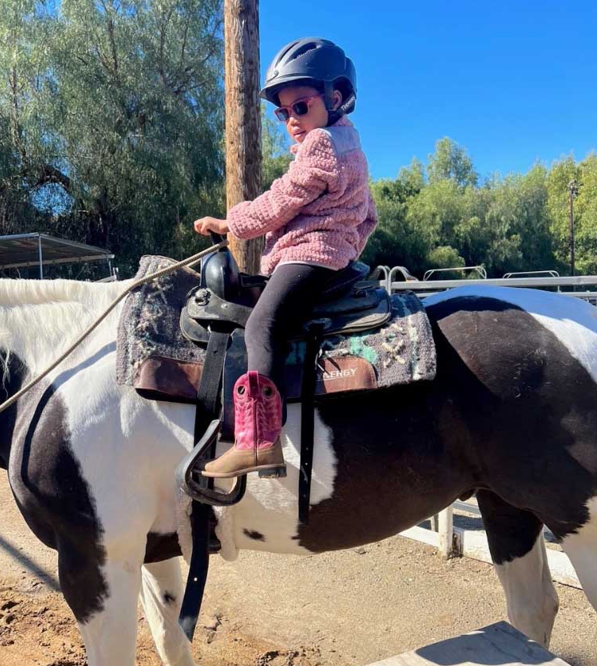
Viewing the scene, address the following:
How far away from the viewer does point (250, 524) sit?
195 cm

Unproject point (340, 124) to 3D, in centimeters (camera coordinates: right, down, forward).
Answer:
(17, -82, 211)

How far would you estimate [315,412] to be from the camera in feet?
6.10

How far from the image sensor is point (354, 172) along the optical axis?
1.94 m

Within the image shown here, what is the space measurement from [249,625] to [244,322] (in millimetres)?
2227

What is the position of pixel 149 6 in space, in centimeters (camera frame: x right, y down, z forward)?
(-440, -963, 1577)

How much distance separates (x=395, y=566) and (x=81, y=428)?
295 cm

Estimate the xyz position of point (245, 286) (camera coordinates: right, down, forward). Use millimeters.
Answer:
(-208, -181, 2076)

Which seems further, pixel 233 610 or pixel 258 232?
pixel 233 610

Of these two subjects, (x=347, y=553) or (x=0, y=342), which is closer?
(x=0, y=342)

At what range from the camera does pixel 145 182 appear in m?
15.9

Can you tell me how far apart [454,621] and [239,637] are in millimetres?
1343

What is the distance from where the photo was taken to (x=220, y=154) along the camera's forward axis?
54.1 ft

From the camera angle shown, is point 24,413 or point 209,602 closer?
point 24,413

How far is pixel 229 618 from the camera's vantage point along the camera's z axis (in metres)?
3.29

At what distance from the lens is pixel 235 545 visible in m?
2.03

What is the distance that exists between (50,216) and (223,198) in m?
5.27

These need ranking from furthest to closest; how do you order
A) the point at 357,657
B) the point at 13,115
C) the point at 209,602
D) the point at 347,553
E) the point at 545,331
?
the point at 13,115 → the point at 347,553 → the point at 209,602 → the point at 357,657 → the point at 545,331

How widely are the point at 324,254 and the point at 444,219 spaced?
43212 mm

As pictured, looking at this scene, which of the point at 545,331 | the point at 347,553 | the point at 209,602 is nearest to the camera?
the point at 545,331

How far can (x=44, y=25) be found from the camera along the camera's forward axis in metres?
15.1

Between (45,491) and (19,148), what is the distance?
15.8 m

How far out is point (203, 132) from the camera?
16268 mm
